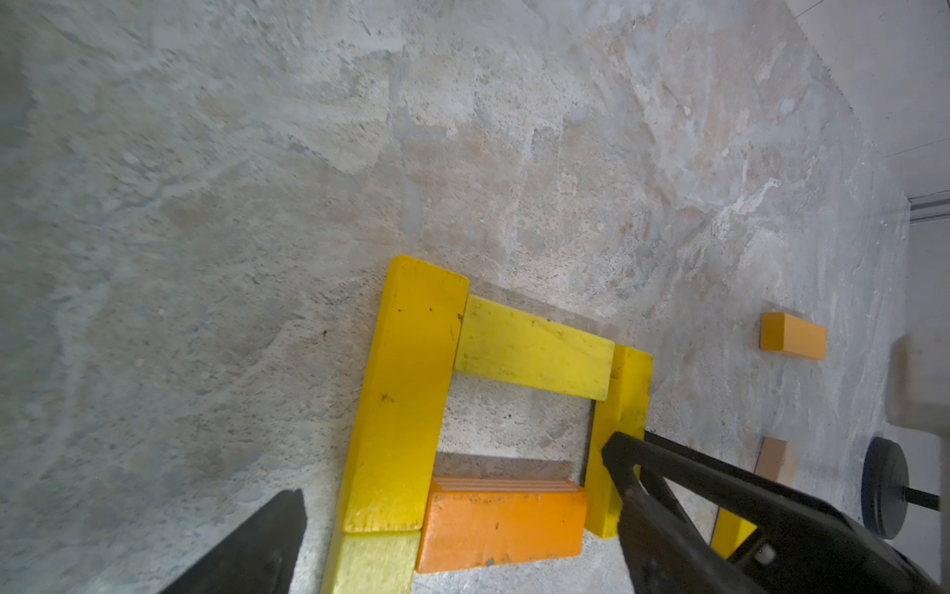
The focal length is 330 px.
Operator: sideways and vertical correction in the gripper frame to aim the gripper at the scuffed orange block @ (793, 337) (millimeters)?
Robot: 267 millimeters to the right / 49 millimeters down.
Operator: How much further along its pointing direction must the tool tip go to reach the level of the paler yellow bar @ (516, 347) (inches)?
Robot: 2.1 inches.
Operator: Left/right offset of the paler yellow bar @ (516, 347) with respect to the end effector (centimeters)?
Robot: 2.3 centimeters to the right.
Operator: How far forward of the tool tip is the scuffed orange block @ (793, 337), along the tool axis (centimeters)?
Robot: 16.6 centimeters.
